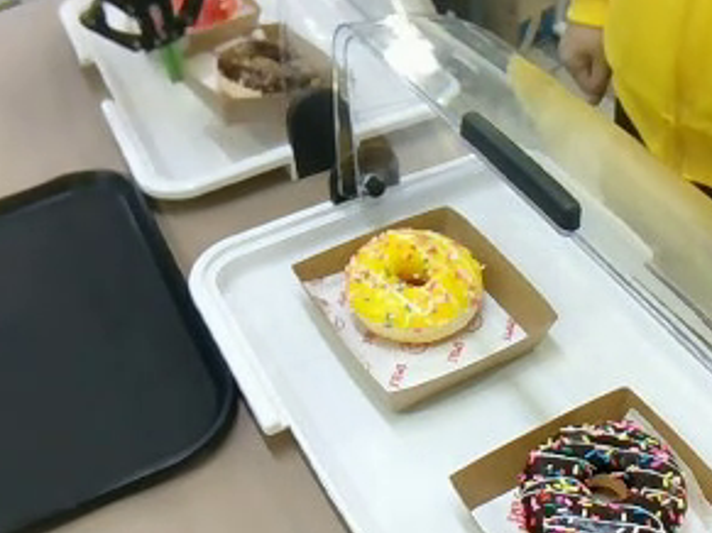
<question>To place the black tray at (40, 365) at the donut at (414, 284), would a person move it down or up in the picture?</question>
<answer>up</answer>
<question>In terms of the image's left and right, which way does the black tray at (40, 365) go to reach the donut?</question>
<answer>right</answer>
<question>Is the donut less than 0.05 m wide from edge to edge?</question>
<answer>no</answer>
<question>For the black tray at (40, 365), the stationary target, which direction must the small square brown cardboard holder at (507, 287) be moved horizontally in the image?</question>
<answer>left</answer>
